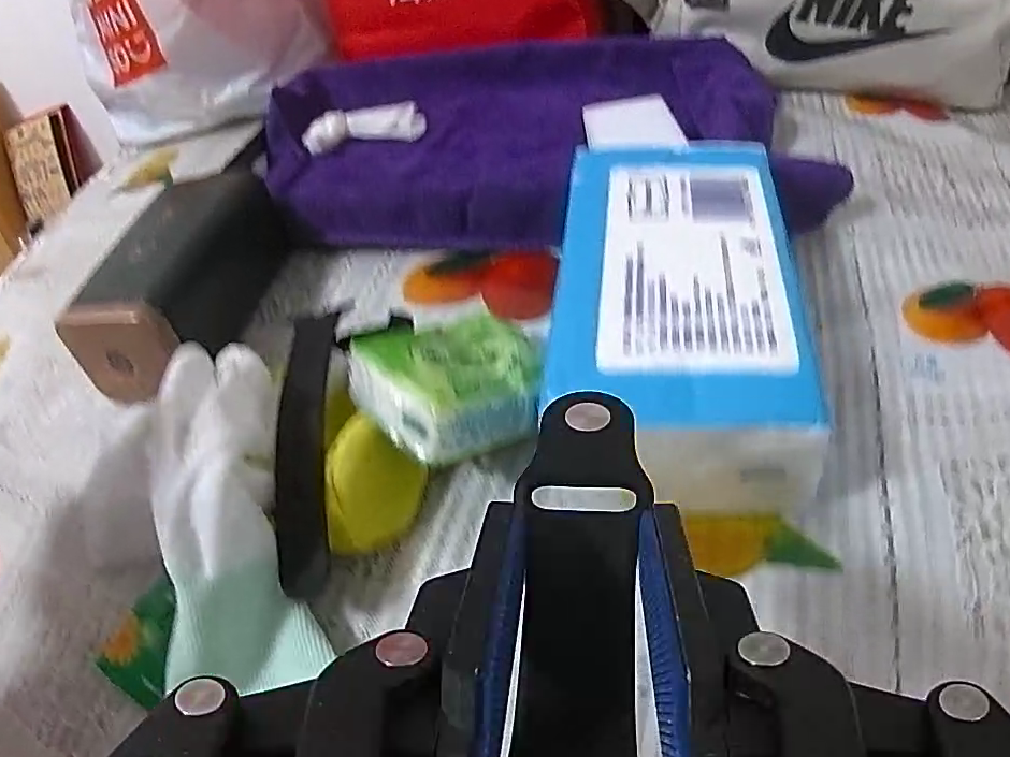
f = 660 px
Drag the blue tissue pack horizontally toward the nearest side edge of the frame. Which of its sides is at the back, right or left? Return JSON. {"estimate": "left"}
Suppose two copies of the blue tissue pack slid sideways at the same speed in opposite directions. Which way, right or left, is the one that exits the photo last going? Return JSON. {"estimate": "left"}
